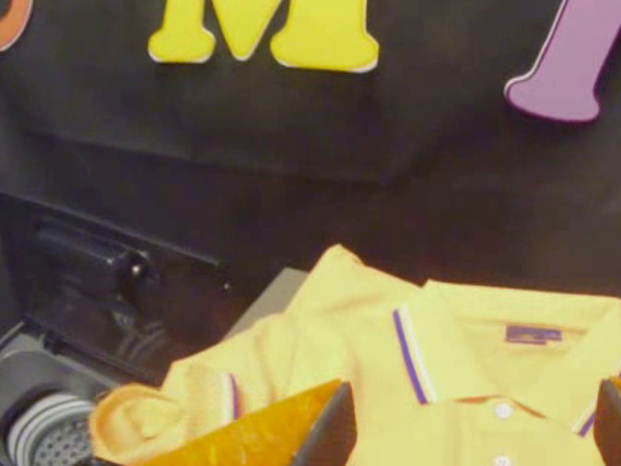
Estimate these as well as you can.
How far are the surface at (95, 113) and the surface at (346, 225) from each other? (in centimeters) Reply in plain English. Just about 53.7 cm.
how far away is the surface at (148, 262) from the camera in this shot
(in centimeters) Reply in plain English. I'd say 46.3 cm.
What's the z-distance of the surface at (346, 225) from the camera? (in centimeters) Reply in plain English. Roughly 74.3 cm.
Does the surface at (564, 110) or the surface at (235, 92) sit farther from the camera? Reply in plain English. I think the surface at (235, 92).
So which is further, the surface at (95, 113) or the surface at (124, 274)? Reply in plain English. That would be the surface at (95, 113).
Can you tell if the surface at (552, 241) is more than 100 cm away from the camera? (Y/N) N
